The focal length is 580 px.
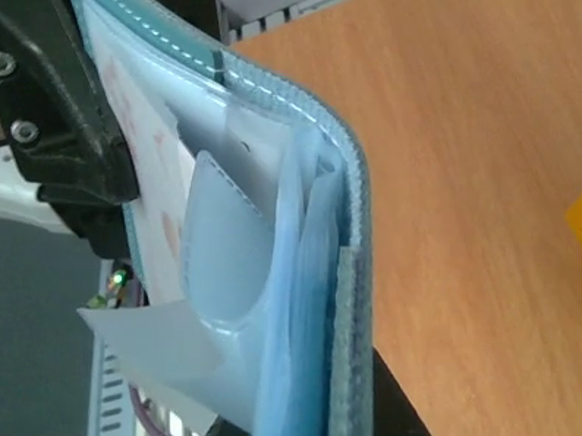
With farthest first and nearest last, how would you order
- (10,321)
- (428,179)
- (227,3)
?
1. (227,3)
2. (10,321)
3. (428,179)

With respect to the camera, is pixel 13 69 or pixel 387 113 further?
pixel 387 113

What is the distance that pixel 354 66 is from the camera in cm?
53.2

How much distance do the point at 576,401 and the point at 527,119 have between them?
0.685ft

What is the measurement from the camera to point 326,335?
63 mm

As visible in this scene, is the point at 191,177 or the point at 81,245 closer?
the point at 191,177

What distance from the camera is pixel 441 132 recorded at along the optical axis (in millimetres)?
464

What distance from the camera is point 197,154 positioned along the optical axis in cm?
8.8

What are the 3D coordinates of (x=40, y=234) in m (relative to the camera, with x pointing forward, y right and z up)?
(0.589, -0.251, -0.016)

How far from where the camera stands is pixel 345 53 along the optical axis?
0.543m

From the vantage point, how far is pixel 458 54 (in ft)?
1.610

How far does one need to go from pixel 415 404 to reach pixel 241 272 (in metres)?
0.334

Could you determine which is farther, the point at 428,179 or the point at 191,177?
the point at 428,179

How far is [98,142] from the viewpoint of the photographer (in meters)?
0.116

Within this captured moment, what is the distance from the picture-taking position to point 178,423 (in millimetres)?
438

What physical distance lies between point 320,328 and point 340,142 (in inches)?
0.91

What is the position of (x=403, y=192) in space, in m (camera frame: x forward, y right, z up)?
(0.454, 0.090, 0.021)

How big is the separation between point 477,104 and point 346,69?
13.2cm

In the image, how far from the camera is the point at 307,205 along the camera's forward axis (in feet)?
0.235

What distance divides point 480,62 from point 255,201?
1.472ft

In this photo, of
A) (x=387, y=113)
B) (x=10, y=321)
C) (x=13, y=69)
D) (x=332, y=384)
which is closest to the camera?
(x=332, y=384)

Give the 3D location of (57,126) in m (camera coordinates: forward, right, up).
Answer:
(0.164, -0.066, 0.026)

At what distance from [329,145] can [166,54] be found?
34 mm
